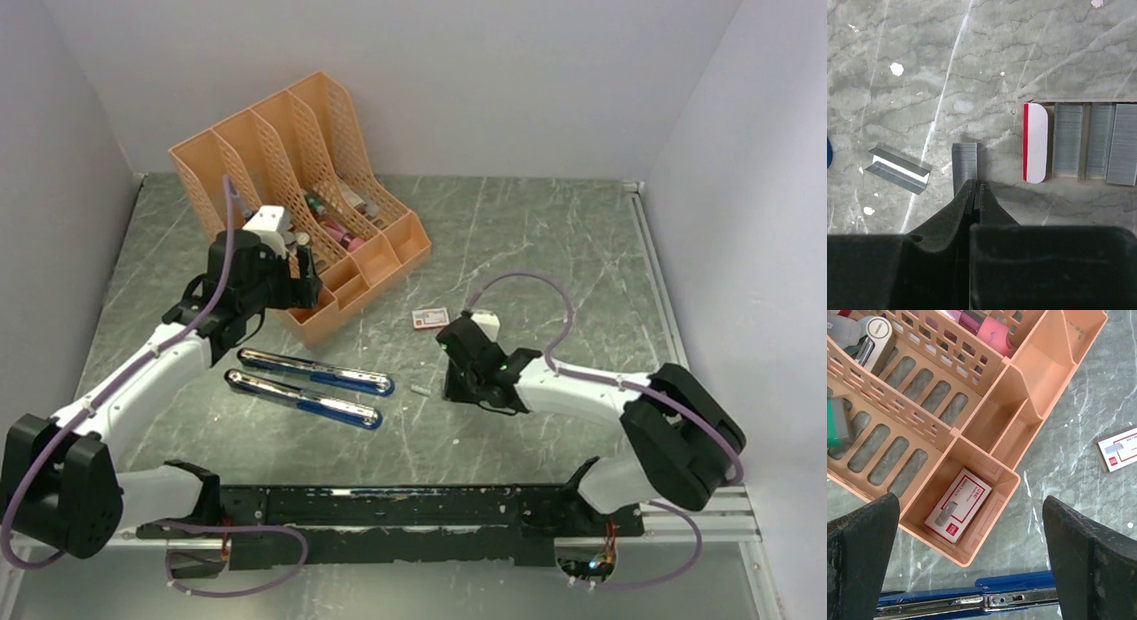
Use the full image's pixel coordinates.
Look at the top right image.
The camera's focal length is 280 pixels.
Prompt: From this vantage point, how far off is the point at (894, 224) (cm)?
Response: about 18.2 centimetres

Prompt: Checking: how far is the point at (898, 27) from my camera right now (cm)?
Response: about 13.7 centimetres

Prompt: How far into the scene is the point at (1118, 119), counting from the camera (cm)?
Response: about 11.5 centimetres

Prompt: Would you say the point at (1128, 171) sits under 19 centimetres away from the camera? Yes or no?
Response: yes

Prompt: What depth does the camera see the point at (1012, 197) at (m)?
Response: about 0.151 metres

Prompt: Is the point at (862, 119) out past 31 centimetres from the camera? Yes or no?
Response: no

